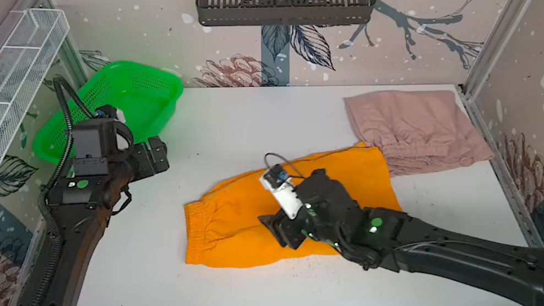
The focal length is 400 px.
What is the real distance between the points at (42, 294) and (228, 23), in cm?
66.6
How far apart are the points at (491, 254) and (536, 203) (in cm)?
63.6
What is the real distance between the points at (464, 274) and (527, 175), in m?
0.677
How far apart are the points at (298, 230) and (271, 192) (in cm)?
7.8
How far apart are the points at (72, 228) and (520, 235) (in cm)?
97.2
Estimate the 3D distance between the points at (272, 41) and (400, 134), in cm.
43.8
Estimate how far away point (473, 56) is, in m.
1.181
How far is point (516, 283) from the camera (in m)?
0.453
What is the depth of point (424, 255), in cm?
52.4
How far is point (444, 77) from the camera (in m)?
1.218
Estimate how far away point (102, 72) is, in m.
1.179
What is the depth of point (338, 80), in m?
1.245
